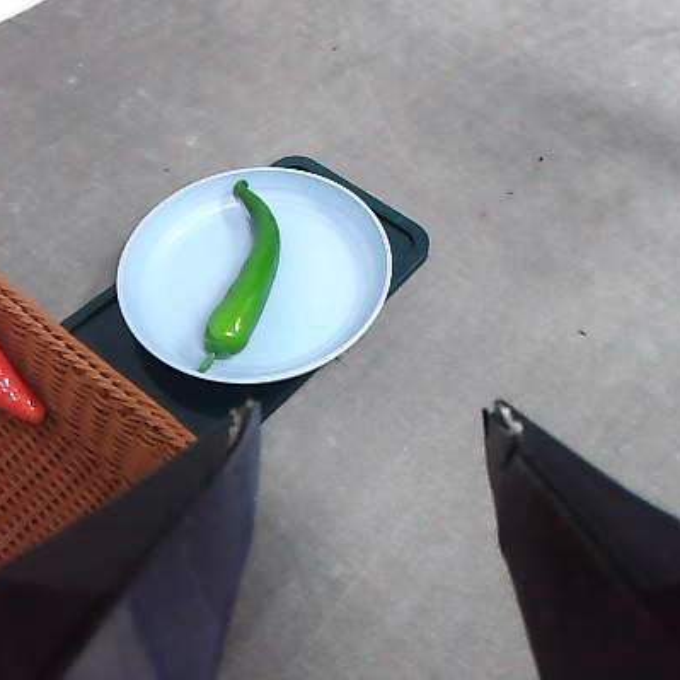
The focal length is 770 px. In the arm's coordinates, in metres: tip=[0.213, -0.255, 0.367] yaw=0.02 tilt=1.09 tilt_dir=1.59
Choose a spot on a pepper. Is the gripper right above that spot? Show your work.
Pepper: pixel (244, 282)
Going straight down, the gripper lands: below the picture
Offset right in the picture ≈ -0.095 m
Offset up in the picture ≈ 0.306 m
Picture right, in the arm's axes = (cos(yaw), sin(yaw)) = (cos(0.02), sin(0.02)) = (1.000, 0.020)
Picture up, in the arm's axes = (-sin(yaw), cos(yaw)) = (-0.020, 1.000)
Move = offset right × picture right + offset up × picture up = -0.095 × (1.000, 0.020) + 0.306 × (-0.020, 1.000) = (-0.101, 0.304) m
Target = tip + move = (0.213, -0.255) + (-0.101, 0.304) = (0.112, 0.049) m
Distance to move = √((-0.101)² + 0.304²) = 0.320 m
Lined up (within 0.02 m)? 0.320 ≥ 0.02, so no
